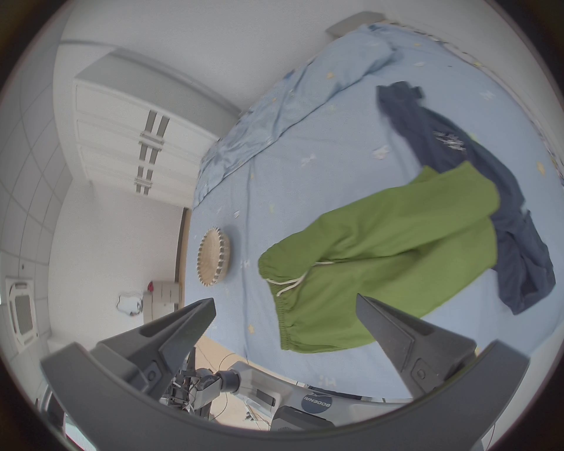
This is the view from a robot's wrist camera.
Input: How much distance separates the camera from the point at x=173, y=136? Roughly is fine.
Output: 1.04m
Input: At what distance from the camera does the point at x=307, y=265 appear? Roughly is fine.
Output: 0.33m
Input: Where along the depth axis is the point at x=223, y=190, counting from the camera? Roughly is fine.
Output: 0.86m
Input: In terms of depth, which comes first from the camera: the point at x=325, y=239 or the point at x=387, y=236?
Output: the point at x=387, y=236
